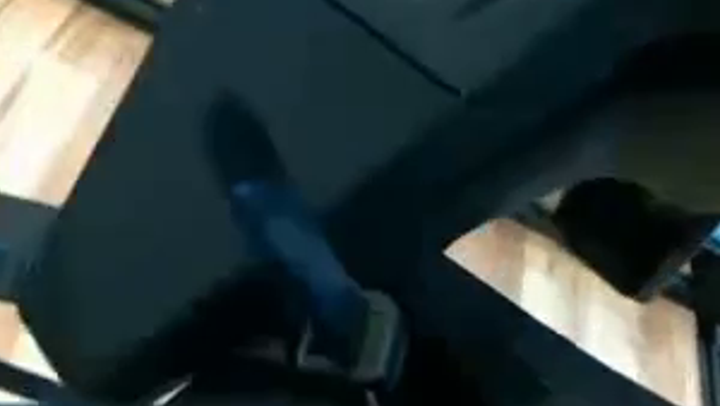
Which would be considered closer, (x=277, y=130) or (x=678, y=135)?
(x=277, y=130)

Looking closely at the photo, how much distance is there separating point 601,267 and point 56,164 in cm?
39.3

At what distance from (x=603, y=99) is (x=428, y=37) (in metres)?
0.030

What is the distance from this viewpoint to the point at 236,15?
0.075 meters

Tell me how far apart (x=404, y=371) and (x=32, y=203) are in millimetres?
413

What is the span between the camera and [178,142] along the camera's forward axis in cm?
8.3

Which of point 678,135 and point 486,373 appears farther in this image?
point 678,135

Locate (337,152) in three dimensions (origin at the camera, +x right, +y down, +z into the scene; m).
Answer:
(-0.002, -0.005, 0.074)

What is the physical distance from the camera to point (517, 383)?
6.4cm

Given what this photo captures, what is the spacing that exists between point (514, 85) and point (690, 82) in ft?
0.110

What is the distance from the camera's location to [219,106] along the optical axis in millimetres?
79

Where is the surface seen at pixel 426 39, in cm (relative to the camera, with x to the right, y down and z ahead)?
(0.6, -1.5, 6.9)

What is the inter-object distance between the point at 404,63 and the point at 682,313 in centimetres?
64.8

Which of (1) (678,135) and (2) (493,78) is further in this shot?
(1) (678,135)

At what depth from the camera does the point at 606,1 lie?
0.232ft

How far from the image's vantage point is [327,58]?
72mm

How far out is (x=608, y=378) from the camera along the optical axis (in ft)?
0.216

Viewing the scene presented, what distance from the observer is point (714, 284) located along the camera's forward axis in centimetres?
63.3

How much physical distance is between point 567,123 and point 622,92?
0.011 meters

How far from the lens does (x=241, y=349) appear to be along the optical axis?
0.069 metres

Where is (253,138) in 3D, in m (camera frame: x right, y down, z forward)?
(-0.011, -0.007, 0.077)
